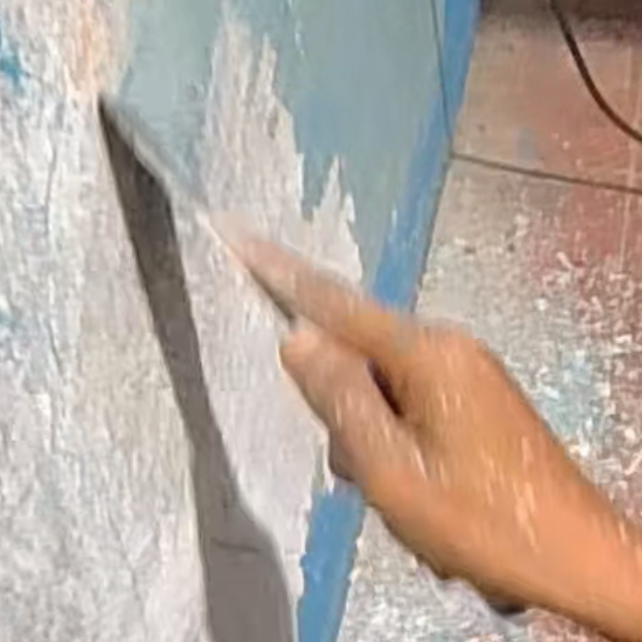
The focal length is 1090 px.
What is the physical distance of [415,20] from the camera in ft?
2.652

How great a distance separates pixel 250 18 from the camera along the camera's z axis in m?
0.477

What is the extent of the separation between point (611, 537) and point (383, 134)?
19.05 inches

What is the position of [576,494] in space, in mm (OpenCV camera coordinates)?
(74, 50, 305)

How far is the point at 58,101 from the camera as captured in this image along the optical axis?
0.335m

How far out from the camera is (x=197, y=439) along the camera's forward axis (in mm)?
455

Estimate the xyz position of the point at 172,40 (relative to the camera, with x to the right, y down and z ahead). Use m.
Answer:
(-0.049, -0.094, 0.408)

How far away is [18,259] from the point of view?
1.040 ft

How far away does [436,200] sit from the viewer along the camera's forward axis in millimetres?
953

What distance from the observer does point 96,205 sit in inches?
14.13

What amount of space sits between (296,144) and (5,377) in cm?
27.0

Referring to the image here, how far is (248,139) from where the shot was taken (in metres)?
0.489

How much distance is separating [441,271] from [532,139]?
0.170 meters

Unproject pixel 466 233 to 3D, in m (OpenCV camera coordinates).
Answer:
(0.124, -0.073, 0.934)

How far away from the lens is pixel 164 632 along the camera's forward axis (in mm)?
436

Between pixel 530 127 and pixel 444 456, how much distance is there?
0.742m

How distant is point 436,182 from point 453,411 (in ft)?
2.105

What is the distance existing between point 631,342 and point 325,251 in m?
0.337
